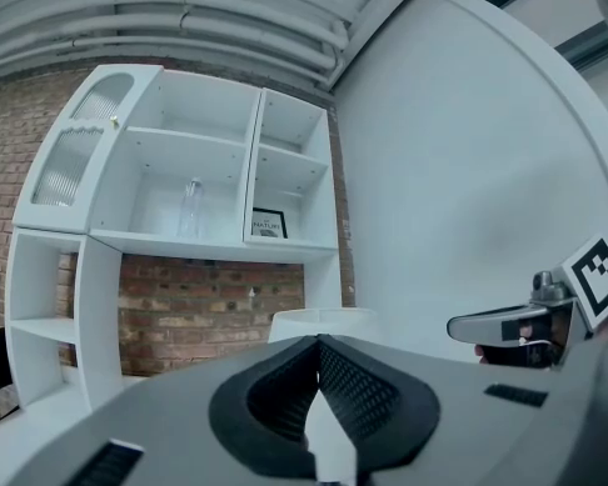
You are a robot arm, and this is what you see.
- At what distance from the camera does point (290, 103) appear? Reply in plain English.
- The depth of point (290, 103) is 67.2 centimeters.
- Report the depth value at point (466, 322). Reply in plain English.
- The distance between the camera and point (466, 322) comes out to 13.7 centimeters.
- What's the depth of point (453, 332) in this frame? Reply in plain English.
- The z-distance from the camera to point (453, 332) is 14.9 centimeters.
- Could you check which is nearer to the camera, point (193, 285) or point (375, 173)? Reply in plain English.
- Depth-wise, of point (193, 285) and point (375, 173), the nearer is point (193, 285).
